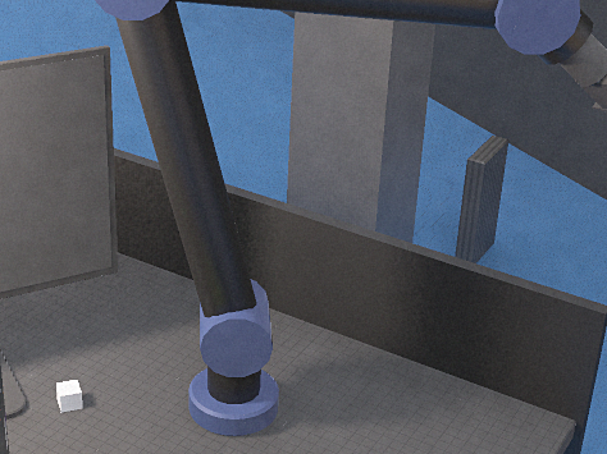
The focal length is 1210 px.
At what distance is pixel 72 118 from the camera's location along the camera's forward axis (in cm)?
149.9

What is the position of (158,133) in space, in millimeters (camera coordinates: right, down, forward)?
(-165, -106, 1371)

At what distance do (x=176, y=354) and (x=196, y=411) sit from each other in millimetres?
158

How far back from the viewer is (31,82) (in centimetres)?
145.0

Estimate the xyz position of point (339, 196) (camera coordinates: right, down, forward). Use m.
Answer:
(0.081, -0.068, 2.708)

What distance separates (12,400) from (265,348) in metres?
0.355

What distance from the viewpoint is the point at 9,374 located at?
1638 mm

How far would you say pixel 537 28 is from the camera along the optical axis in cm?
133.1

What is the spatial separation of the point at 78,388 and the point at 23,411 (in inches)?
3.10

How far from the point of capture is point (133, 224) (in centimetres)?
189.2

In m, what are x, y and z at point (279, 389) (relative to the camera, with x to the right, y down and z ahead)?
(-0.032, 0.221, 1.655)

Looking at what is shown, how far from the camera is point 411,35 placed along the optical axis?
8.391ft

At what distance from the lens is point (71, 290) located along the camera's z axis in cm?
183.7

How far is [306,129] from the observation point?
267.6 centimetres

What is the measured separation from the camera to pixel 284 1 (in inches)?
51.29
